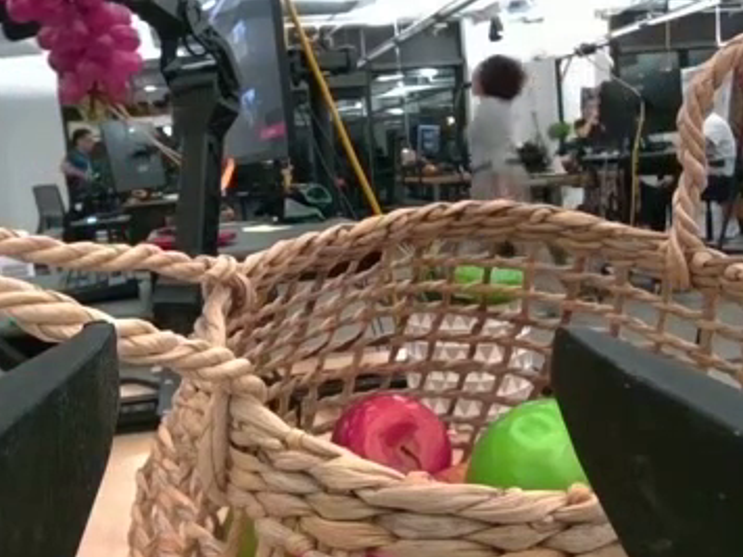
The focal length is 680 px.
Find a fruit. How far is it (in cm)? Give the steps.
Position in the image: (393, 430)
Edge pixels: (345, 412), (451, 451)
Apparent size = √((451 − 345)² + (451 − 412)²) = 113 px
Physical size ≈ 6.9 cm
Depth = focal length × physical size / apparent size = 680 × 6.9 / 113 = 41.5 cm
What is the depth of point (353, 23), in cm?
564.3
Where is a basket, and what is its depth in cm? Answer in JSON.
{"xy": [341, 313], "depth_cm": 41.7}
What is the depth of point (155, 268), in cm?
27.2
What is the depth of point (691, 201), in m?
0.324
